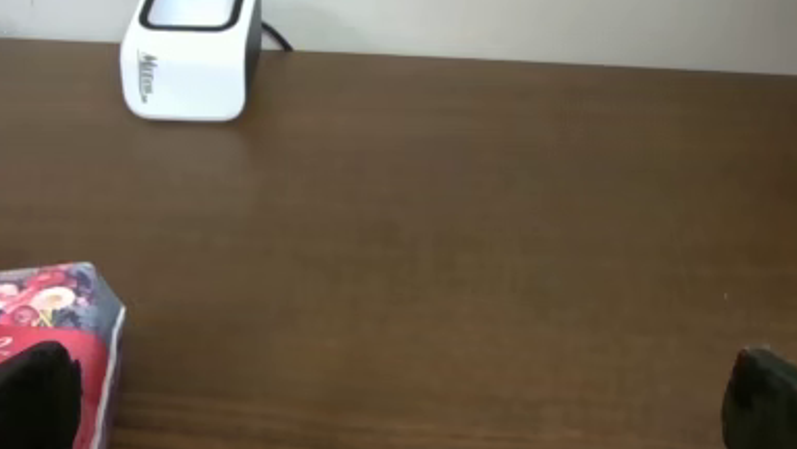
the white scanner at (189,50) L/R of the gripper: left
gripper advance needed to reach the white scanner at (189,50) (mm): 388
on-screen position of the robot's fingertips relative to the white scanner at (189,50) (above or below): below
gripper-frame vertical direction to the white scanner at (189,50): down
